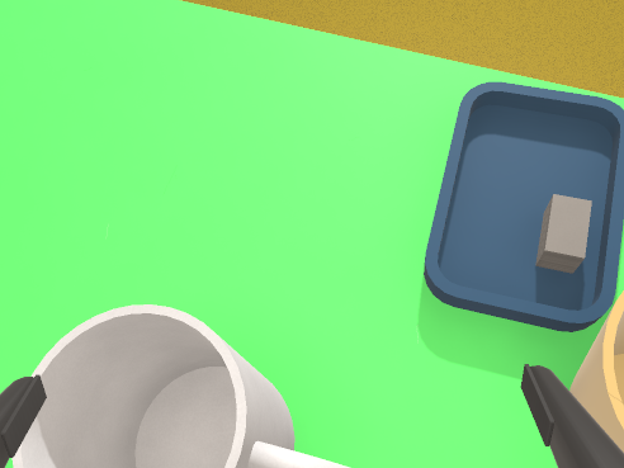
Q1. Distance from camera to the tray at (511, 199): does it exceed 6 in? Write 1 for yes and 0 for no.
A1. 1

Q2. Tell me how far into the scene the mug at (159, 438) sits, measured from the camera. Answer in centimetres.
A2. 27.3 cm

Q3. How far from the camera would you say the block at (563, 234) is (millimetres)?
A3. 266 mm

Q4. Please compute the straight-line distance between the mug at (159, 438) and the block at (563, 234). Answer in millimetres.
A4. 200 mm

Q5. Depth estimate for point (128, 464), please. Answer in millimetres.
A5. 263 mm

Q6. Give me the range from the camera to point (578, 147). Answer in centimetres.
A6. 30.3 cm

